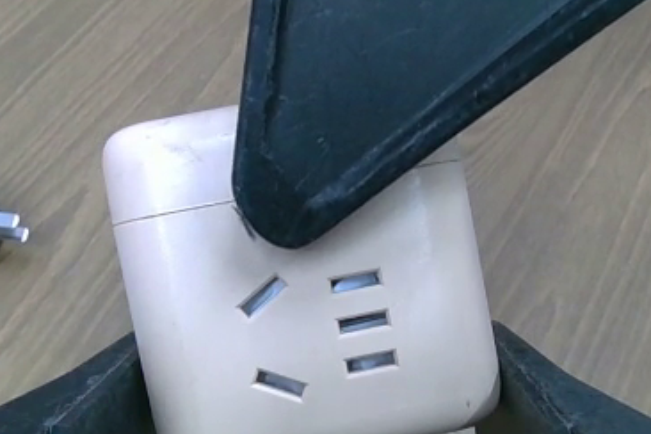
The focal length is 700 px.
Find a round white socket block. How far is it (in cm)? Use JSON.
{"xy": [347, 344], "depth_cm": 10.7}
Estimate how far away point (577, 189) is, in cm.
35.5
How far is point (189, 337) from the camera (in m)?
0.10
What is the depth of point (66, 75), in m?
0.34
